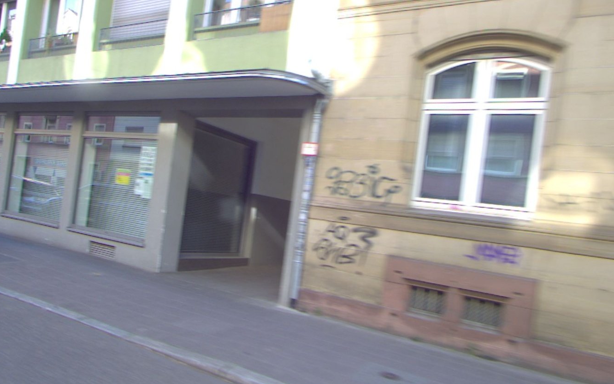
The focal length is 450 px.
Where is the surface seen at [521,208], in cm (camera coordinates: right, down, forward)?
(281, 22, 613)

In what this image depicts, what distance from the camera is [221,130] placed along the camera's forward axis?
1019 cm

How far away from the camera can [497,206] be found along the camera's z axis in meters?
6.25

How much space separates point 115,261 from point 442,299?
6477mm

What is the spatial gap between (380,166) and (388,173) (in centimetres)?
16

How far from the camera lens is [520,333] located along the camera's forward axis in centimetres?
556

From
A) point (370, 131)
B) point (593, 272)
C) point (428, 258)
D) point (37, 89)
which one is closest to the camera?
point (593, 272)

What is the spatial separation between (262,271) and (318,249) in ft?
13.0

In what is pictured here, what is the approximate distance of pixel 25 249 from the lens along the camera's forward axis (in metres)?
9.31

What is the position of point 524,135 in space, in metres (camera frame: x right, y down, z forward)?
(3.01, -0.74, 6.51)

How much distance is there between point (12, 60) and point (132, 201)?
546 cm

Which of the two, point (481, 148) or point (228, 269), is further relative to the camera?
point (228, 269)

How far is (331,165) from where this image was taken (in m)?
7.13

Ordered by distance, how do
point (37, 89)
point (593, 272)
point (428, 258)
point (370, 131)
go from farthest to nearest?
point (37, 89)
point (370, 131)
point (428, 258)
point (593, 272)

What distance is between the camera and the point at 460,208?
647cm

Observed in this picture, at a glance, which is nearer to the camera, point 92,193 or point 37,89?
point 37,89

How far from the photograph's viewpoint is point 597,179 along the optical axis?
550 centimetres

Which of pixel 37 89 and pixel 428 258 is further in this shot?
pixel 37 89

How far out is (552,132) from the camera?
5875 millimetres

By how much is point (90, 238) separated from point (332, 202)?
19.1 feet

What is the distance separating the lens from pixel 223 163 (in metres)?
15.3

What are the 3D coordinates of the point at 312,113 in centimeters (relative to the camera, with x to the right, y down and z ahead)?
(8, -119, 730)

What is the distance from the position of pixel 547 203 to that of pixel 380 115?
8.18ft
